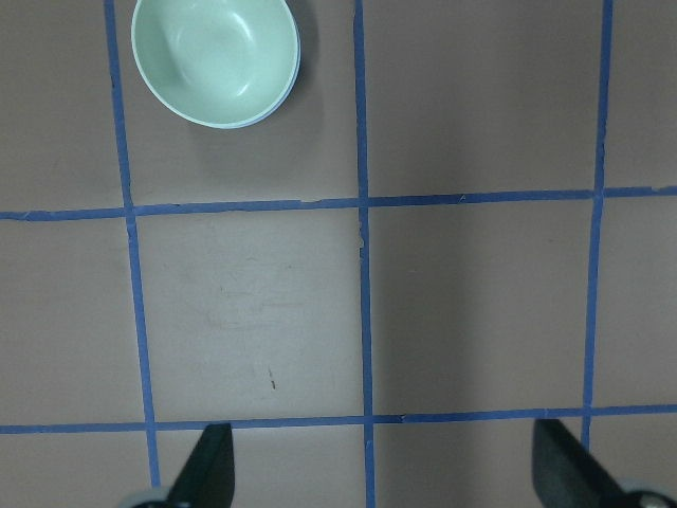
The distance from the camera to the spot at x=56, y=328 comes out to 524mm.
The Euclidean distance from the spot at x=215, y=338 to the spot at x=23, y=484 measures 284mm.
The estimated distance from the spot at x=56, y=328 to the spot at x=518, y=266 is 495mm.
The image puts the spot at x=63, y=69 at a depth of 484mm.
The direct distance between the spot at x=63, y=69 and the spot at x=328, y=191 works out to 287mm.
